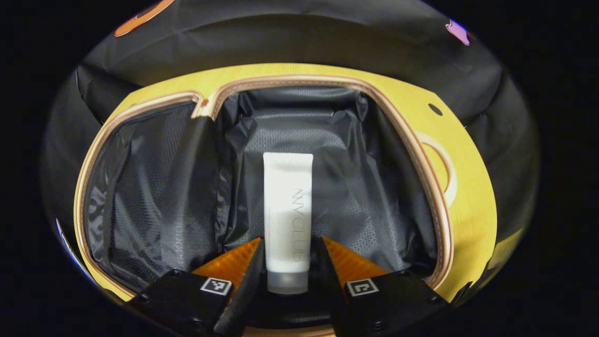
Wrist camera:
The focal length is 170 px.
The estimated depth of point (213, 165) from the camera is 153 millimeters.
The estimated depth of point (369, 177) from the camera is 190 millimeters.
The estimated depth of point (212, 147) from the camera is 155 millimeters.
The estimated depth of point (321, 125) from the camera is 224 millimeters.
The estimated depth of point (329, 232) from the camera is 160 millimeters.
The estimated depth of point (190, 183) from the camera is 113 millimeters.
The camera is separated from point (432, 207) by 116 millimeters.
